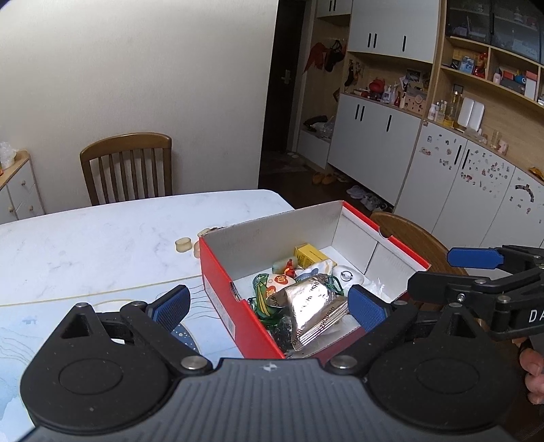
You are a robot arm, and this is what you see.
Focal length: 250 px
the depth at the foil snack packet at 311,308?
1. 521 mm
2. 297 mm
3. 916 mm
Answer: 2.
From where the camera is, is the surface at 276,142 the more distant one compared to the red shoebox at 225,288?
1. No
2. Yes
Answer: 2.
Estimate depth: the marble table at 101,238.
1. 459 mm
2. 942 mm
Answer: 1.
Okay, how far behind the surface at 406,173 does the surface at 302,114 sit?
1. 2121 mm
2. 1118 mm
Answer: 2.
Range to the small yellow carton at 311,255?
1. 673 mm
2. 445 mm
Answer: 2.
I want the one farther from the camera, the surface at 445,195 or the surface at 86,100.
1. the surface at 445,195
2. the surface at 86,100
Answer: 1.
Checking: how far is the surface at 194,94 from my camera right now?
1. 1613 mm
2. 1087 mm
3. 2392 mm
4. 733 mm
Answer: 2.
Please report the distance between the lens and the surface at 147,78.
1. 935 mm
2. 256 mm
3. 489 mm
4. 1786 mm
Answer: 1.
